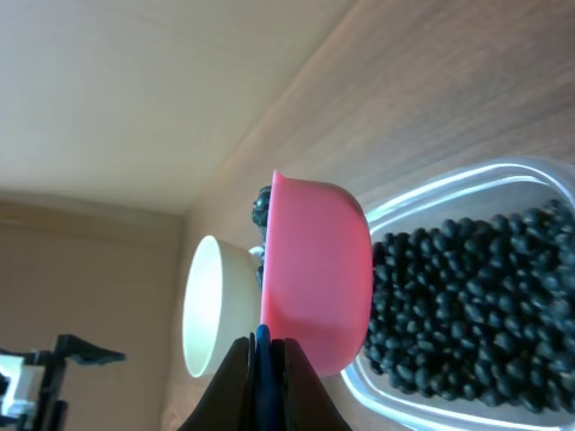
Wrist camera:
Is the spot at pixel (x=465, y=200) or the spot at pixel (x=496, y=30) the nearer one?
The spot at pixel (x=465, y=200)
Is the spot at pixel (x=478, y=192) or the spot at pixel (x=415, y=274) the nearer one?
The spot at pixel (x=478, y=192)
Is the spot at pixel (x=407, y=156) or the spot at pixel (x=433, y=413) the nearer one?
The spot at pixel (x=433, y=413)
Distance, the spot at pixel (x=465, y=200) to the spot at pixel (x=496, y=30), in centimeters? A rough figure will do.
About 15cm
Determine whether the spot at pixel (x=527, y=365) is positioned at a distance of less than 12cm from the camera.
No
how far the spot at pixel (x=415, y=274) from the spot at pixel (x=407, y=156)
[centimeters] A rough figure will do.
About 14cm
